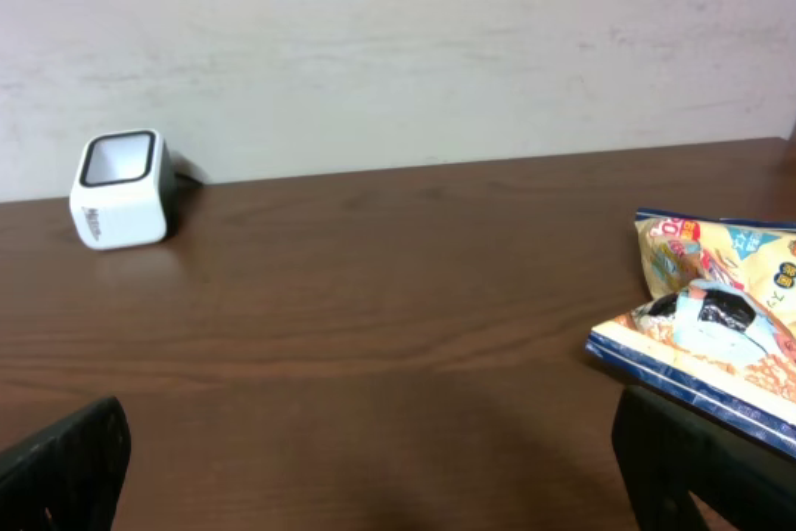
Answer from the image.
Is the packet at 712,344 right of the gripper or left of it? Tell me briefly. From what I can see, right.
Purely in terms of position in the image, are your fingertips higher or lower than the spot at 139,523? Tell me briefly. In the image, the fingertips appear higher than the spot at 139,523.
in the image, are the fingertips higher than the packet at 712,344 No.
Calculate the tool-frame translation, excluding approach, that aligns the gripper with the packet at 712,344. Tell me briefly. Go 18.6 centimetres to the right and 7.3 centimetres down.
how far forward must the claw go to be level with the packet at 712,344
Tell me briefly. Estimated 14.2 centimetres.
